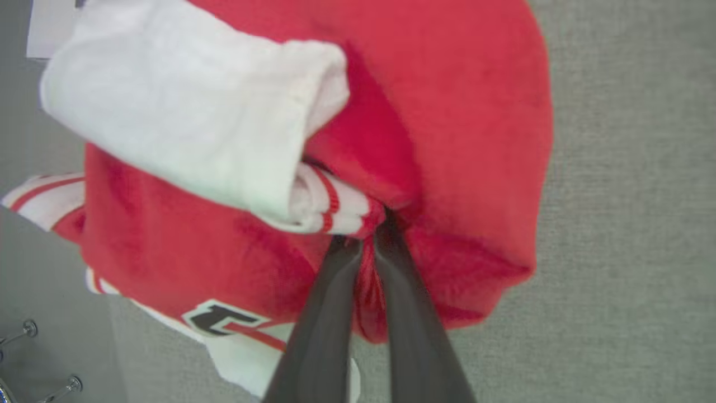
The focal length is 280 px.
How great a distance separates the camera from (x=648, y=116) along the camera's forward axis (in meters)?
0.098

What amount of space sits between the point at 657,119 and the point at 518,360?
0.110 metres

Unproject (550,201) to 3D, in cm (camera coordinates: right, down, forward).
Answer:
(7.6, 0.4, 10.6)

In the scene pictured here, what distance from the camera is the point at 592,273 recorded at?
105mm

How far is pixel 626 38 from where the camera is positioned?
0.320 feet

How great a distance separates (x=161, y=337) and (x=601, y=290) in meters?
0.223

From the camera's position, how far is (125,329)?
0.541 feet

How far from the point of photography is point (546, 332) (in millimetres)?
110

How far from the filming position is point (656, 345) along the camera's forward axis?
102 mm

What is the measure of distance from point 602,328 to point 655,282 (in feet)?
0.089

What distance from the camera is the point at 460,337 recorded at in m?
0.117

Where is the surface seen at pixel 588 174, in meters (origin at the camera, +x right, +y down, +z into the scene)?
(0.089, -0.007, 0.103)

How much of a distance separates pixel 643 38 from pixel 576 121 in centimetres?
4.0

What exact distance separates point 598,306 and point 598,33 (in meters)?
0.107

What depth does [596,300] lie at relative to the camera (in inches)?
4.15

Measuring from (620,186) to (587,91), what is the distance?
39mm

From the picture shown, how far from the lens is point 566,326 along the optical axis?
108mm

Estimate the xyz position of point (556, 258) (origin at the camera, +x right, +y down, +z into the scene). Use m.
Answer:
(0.080, 0.026, 0.107)
